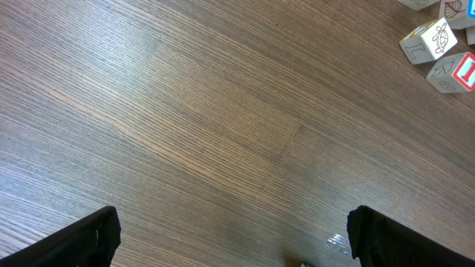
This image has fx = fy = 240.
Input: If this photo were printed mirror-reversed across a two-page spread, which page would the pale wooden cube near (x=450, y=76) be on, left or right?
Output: left
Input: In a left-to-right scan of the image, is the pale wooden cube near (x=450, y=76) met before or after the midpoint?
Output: after
